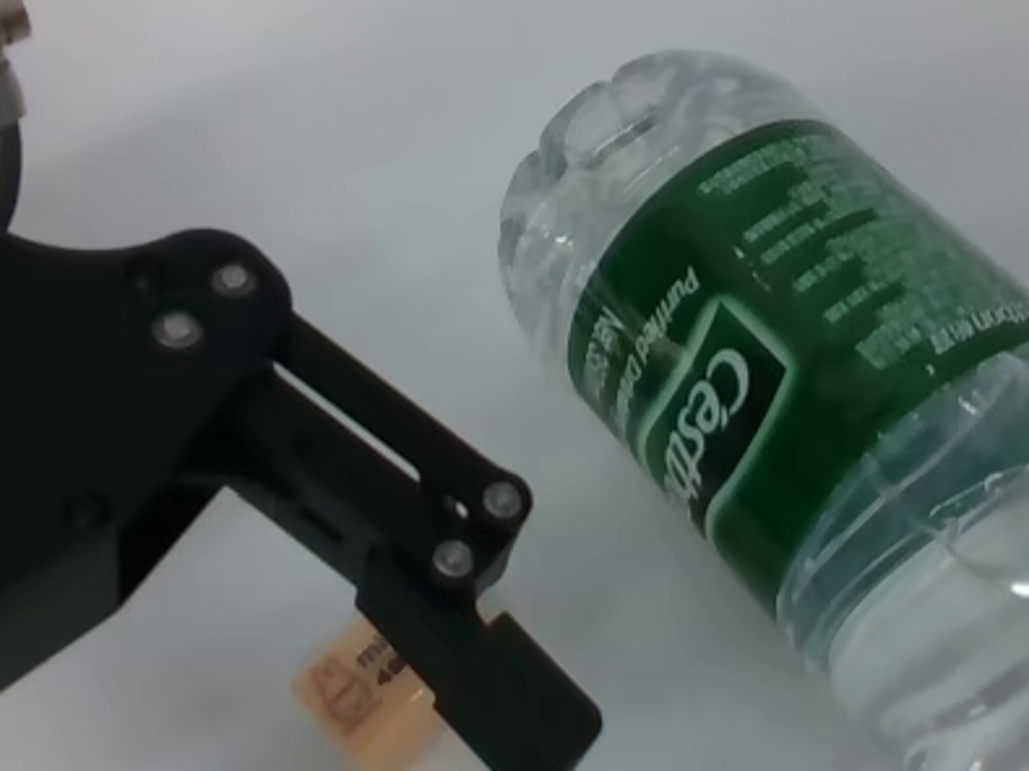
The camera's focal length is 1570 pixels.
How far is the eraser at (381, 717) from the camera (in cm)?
26.3
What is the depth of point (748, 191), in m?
0.223
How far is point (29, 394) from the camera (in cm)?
15.1
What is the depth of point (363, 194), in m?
0.326
